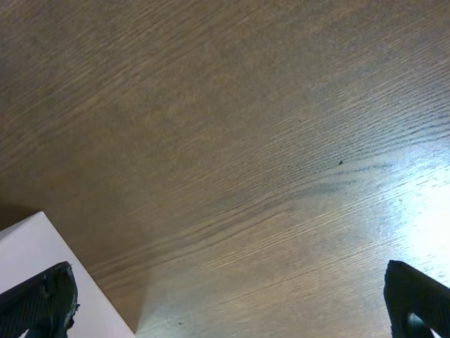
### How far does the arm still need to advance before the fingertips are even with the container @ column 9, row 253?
13.5 cm.

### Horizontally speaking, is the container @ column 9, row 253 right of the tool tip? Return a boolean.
False

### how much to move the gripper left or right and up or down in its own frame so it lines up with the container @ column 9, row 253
Left by 18.6 cm, then down by 10.6 cm.

